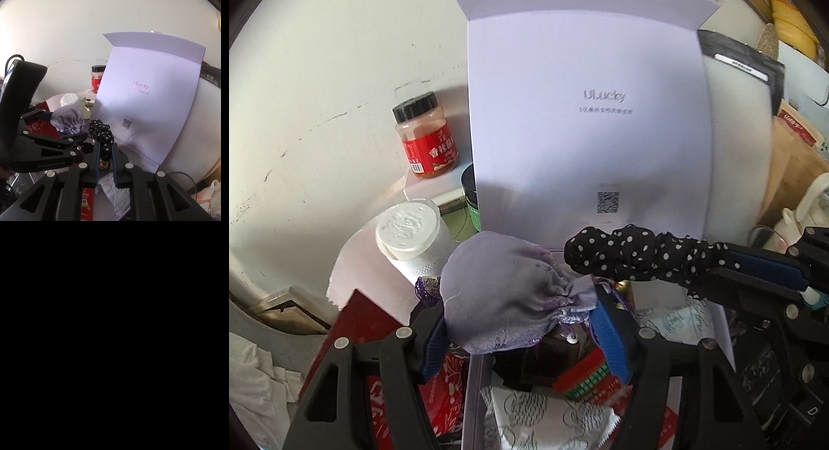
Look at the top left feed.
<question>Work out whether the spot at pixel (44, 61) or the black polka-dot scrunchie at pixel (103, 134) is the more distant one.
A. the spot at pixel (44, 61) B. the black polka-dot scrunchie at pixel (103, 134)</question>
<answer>A</answer>
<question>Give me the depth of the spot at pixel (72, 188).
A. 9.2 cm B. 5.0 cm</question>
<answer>B</answer>
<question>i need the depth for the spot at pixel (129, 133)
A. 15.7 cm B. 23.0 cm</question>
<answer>B</answer>
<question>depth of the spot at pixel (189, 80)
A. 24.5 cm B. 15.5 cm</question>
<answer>B</answer>
